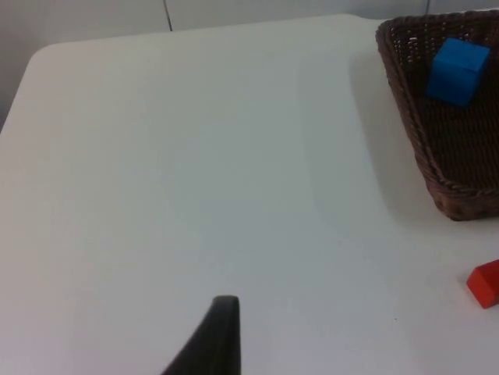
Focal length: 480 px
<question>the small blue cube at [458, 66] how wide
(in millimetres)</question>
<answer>52 millimetres</answer>
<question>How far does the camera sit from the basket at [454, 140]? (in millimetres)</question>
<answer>534 millimetres</answer>
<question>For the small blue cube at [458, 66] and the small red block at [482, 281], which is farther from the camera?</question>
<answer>The small blue cube</answer>
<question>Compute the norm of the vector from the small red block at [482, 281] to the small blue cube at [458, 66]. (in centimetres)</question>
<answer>24.4 centimetres</answer>
